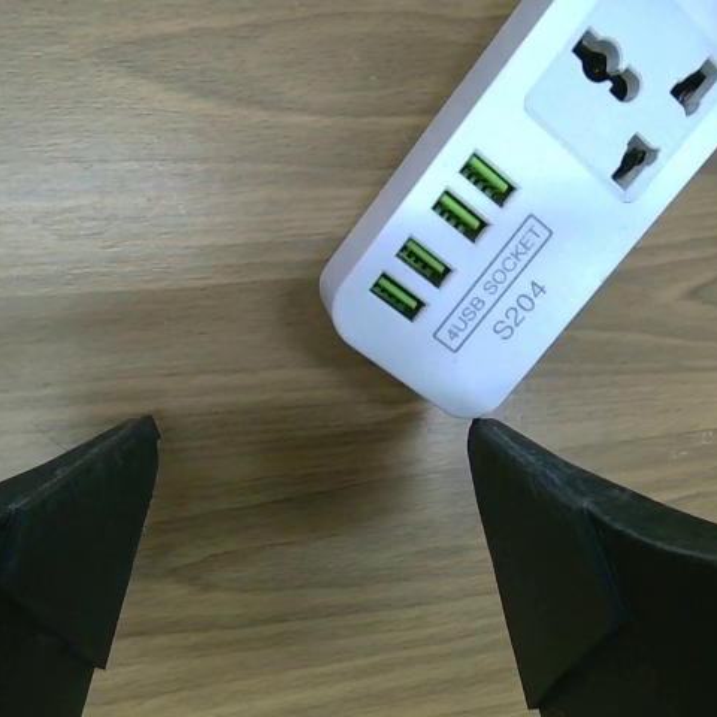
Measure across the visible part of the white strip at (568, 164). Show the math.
Real span ≈ 5.4 cm
Edges: (465, 77), (645, 229)
Span in pixels = sqrt((645 - 465)^2 + (229 - 77)^2) = 236 px
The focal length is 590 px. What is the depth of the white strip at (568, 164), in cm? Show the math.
Distance from the camera = focal length * real span / span in pixels = 590 * 5.4 / 236 = 13.5 cm
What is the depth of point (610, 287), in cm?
17.4
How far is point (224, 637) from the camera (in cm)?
16.9
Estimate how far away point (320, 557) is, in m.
0.17
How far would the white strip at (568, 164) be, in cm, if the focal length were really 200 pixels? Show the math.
Distance from the camera = focal length * real span / span in pixels = 200 * 5.4 / 236 = 4.6 cm
